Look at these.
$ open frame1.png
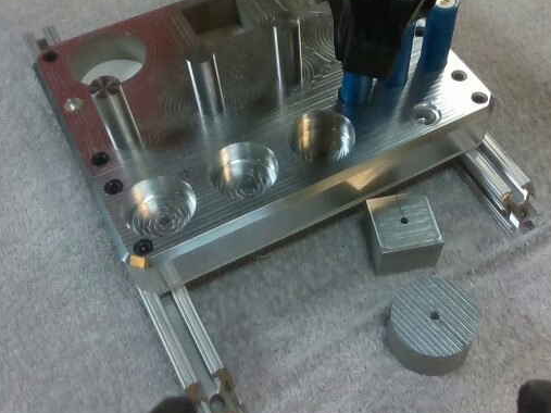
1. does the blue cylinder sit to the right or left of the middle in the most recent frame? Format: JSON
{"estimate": "right"}
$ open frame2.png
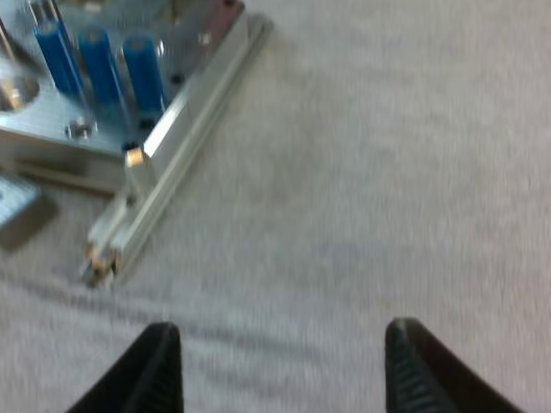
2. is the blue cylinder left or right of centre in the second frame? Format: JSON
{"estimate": "left"}
